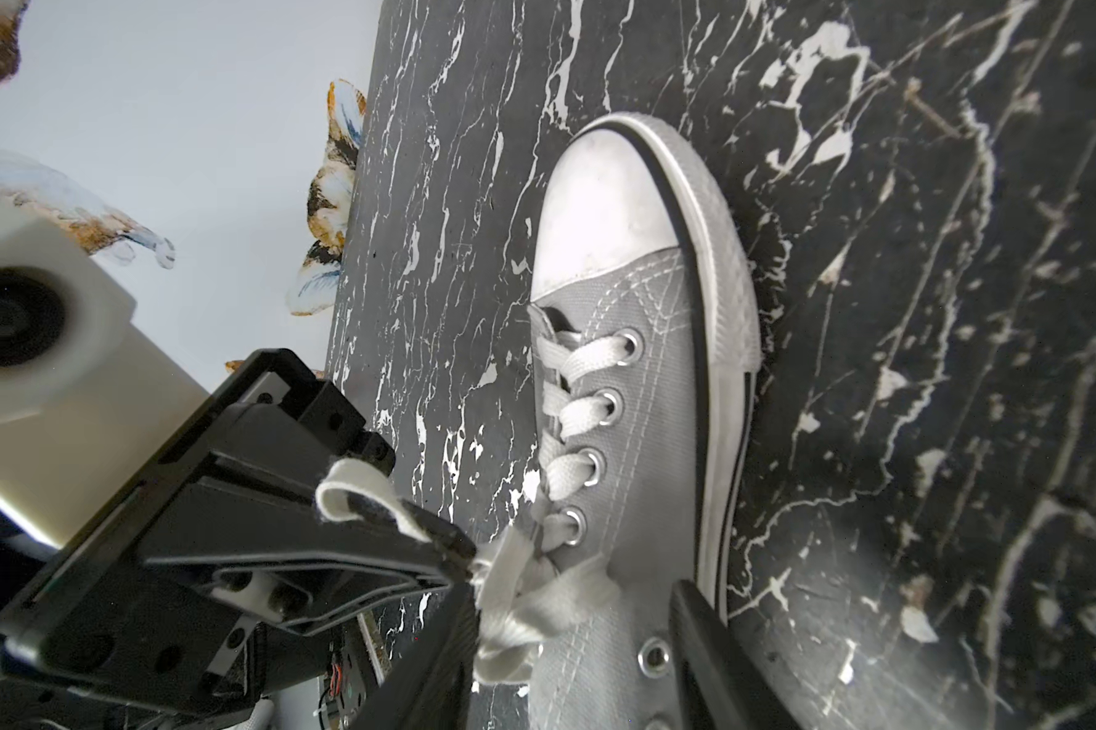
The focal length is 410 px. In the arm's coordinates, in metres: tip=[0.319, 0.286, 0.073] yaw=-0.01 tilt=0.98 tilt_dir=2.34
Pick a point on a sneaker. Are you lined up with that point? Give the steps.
Sneaker: pixel (643, 300)
Where the gripper would land if lowered vertically: (596, 605)
Offset right in the image ≈ 0.003 m
Offset up in the image ≈ 0.070 m
Image right, in the arm's axes = (cos(yaw), sin(yaw)) = (cos(-0.01), sin(-0.01)) = (1.000, -0.010)
Image up, in the arm's axes = (-sin(yaw), cos(yaw)) = (0.010, 1.000)
Move = offset right * image right + offset up * image up = 0.003 * (1.000, -0.010) + 0.070 * (0.010, 1.000) = (0.004, 0.070) m
Goal = tip + move = (0.319, 0.286) + (0.004, 0.070) = (0.323, 0.356) m
Length of the move = sqrt(0.004^2 + 0.070^2) = 0.070 m
Lined up (within 0.02 m)? 0.070 >= 0.02, so no
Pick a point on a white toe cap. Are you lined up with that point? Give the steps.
White toe cap: pixel (606, 220)
Where the gripper would land if lowered vertically: (596, 605)
Offset right in the image ≈ -0.007 m (measured in the arm's xy plane; from this camera angle, the point appears right of the landing spot)
Offset up in the image ≈ 0.095 m
Image right, in the arm's axes = (cos(yaw), sin(yaw)) = (cos(-0.01), sin(-0.01)) = (1.000, -0.010)
Image up, in the arm's axes = (-sin(yaw), cos(yaw)) = (0.010, 1.000)
Move = offset right * image right + offset up * image up = -0.007 * (1.000, -0.010) + 0.095 * (0.010, 1.000) = (-0.006, 0.095) m
Goal = tip + move = (0.319, 0.286) + (-0.006, 0.095) = (0.313, 0.381) m
Length of the move = sqrt((-0.006)^2 + 0.095^2) = 0.095 m
Lined up (within 0.02 m)? 0.095 >= 0.02, so no
